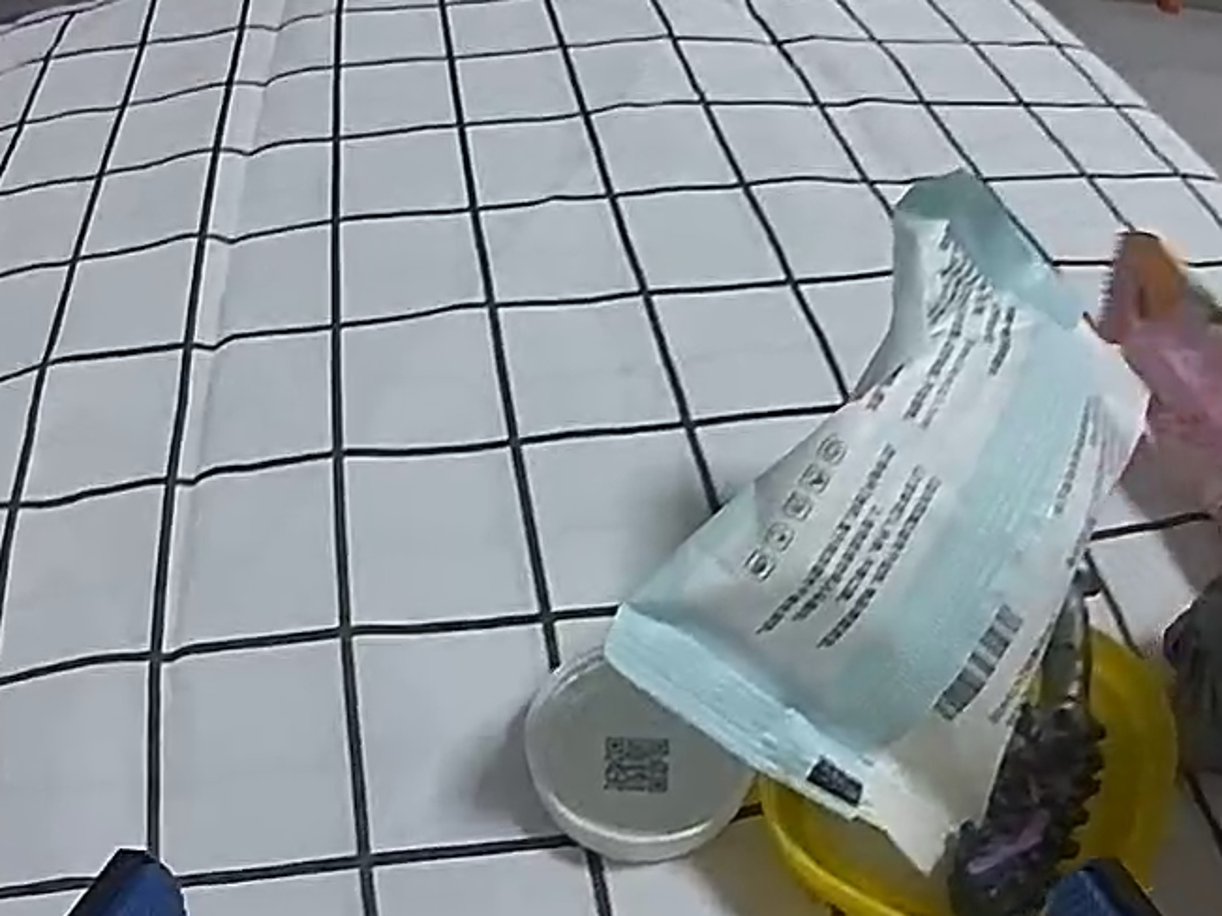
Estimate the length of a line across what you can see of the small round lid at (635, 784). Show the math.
Actual span: about 4.0 cm
Opposite edges: (531, 705), (709, 840)
Apparent span = sqrt((709 - 531)^2 + (840 - 705)^2) = 223 px
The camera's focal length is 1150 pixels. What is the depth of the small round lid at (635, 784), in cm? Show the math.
Distance = focal length * actual span / apparent span = 1150 * 4.0 / 223 = 20.6 cm
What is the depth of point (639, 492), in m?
0.242
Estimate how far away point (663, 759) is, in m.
0.197
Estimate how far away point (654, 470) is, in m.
0.246
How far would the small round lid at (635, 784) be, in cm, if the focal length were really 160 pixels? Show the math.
Distance = focal length * actual span / apparent span = 160 * 4.0 / 223 = 2.9 cm
